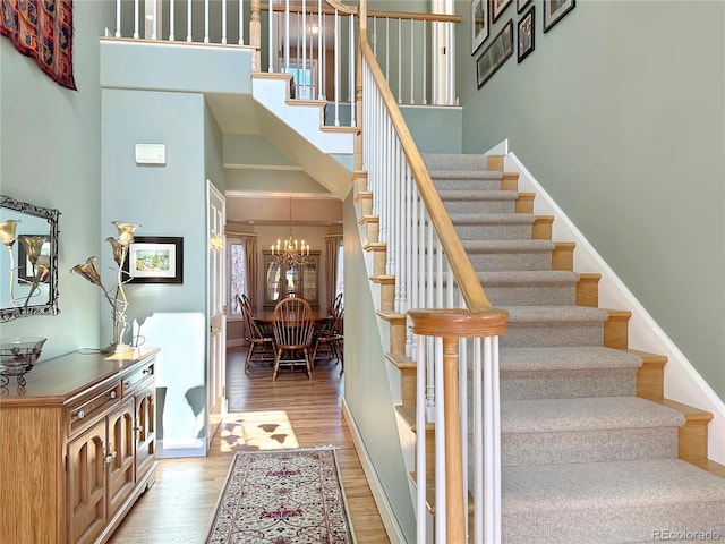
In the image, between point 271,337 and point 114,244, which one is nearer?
point 114,244

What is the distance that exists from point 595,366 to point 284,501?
6.15 ft

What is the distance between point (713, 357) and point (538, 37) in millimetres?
2455

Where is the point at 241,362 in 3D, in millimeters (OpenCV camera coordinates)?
(-1887, 1408, 7020)

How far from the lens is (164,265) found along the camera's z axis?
10.8 feet

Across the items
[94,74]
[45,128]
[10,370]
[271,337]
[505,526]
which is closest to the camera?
[505,526]

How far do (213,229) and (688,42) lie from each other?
11.0 feet

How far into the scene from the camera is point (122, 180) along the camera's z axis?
3242mm

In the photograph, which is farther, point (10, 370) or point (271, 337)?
point (271, 337)

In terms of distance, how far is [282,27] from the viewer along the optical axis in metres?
6.09

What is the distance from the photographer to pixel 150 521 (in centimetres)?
245

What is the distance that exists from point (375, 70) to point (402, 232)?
1.23 m

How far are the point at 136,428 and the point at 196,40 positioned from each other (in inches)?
159

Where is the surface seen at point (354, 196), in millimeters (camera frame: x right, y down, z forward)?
(-62, -553, 3293)

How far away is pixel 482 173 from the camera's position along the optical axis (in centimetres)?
354

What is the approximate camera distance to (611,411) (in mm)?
1867

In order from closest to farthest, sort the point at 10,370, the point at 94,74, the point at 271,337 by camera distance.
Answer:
the point at 10,370
the point at 94,74
the point at 271,337

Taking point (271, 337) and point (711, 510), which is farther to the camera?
point (271, 337)

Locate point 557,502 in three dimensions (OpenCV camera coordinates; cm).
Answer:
(66, 78, 152)

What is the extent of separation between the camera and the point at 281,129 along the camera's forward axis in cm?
361

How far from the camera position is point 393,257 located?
2.27 metres

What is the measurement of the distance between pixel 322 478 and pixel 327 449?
1.55ft

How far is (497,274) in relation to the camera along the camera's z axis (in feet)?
8.38
